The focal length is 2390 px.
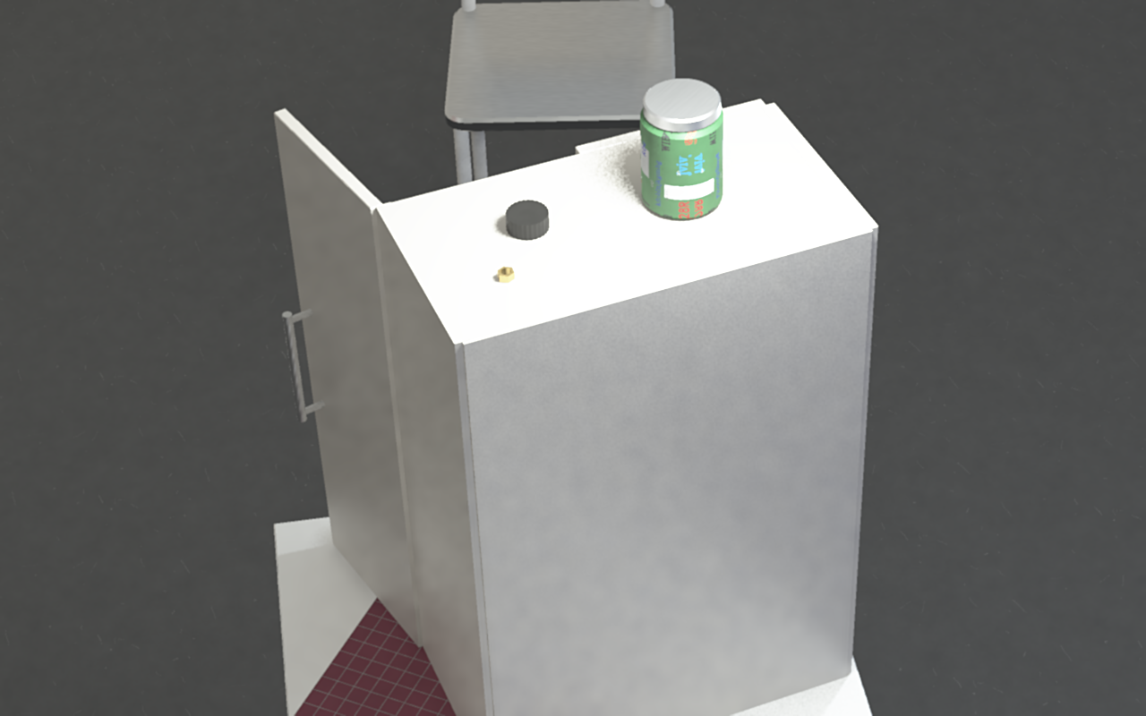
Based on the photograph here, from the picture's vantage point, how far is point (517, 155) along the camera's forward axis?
521.6 centimetres

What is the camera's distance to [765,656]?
275.5 cm

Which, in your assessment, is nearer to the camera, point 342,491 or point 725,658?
point 725,658

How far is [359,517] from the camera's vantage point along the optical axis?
2898mm

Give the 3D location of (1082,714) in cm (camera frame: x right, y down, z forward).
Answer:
(84.0, 58.7, 394.0)

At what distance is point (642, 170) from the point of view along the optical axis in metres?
2.428

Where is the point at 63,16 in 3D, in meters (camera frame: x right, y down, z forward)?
(-1.219, -0.816, 5.720)

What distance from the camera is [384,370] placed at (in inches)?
103.17

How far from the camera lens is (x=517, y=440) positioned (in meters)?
2.399

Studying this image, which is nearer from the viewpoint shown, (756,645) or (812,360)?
(812,360)

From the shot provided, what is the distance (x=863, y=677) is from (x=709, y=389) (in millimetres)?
1675

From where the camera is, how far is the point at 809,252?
239.6 centimetres

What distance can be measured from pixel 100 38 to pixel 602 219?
3453mm

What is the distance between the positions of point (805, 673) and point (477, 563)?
1.675 feet

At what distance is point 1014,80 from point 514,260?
3.202 m

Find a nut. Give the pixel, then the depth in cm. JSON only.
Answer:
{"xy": [506, 274], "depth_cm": 237.5}

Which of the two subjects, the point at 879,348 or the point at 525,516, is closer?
the point at 525,516

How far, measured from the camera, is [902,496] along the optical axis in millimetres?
4352
